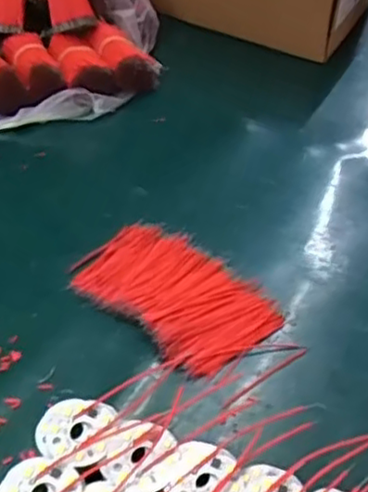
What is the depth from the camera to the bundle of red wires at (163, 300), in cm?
39.1
